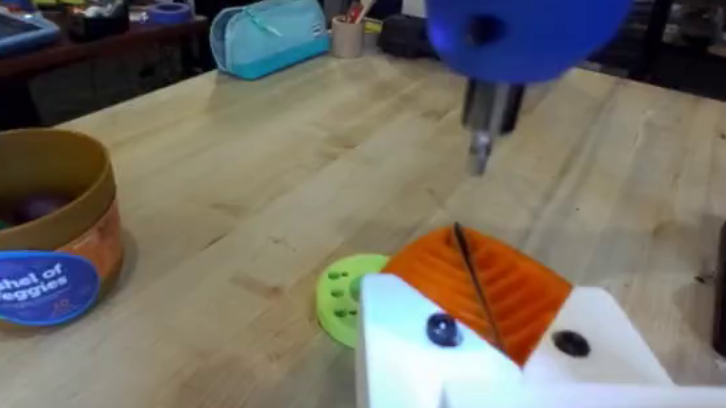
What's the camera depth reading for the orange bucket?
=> 283 millimeters
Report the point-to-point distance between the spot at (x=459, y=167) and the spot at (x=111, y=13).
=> 1070 millimeters
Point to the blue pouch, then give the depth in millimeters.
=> (x=273, y=30), 769 millimeters
